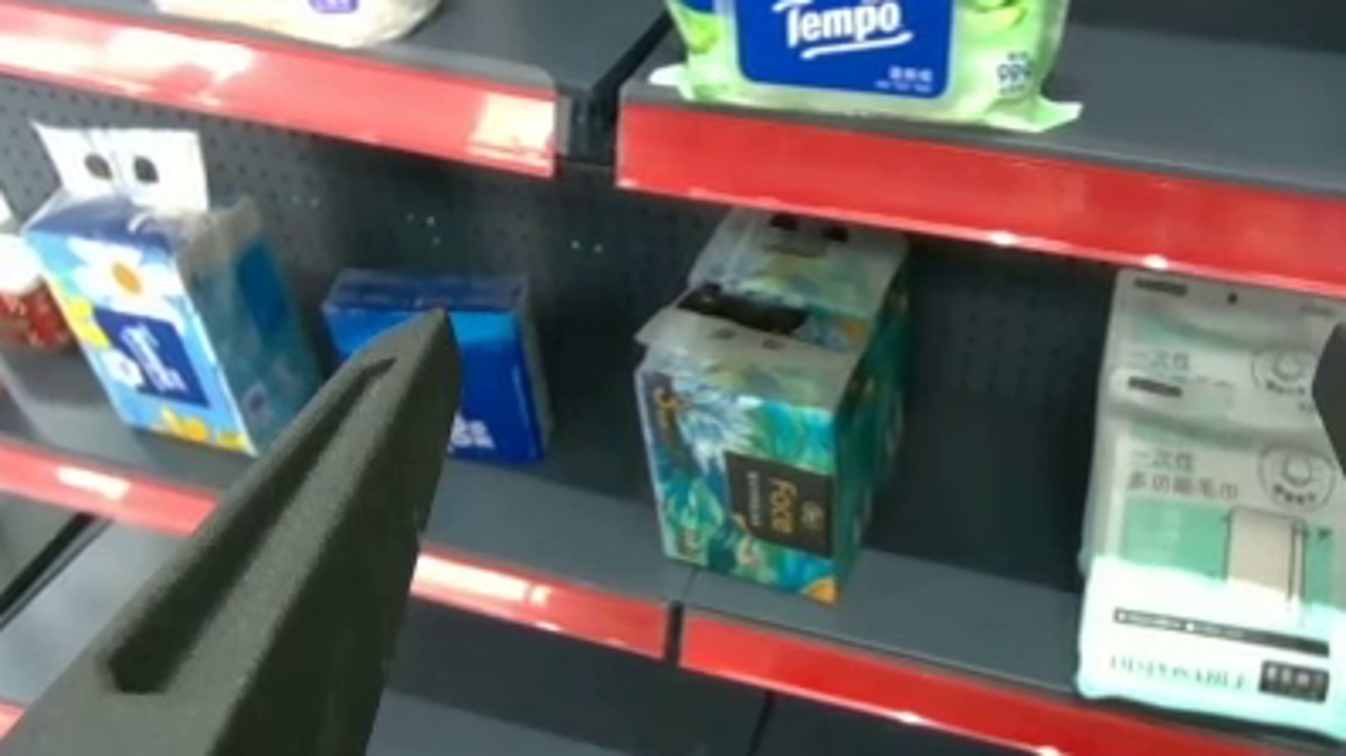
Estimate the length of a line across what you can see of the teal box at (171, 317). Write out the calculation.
Actual size ≈ 15.2 cm
Endpoints: (89, 360), (276, 264)
Size in pixels = √((276 - 89)² + (360 - 264)²) = 210 px
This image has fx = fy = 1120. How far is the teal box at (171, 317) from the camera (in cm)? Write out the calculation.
Depth = focal length · actual size / size in pixels = 1120 · 15.2 / 210 = 81.1 cm
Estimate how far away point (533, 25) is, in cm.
56.9
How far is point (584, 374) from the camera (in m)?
0.956
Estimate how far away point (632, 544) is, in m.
0.818
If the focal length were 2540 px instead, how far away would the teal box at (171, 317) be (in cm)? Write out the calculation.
Depth = focal length · actual size / size in pixels = 2540 · 15.2 / 210 = 183.8 cm
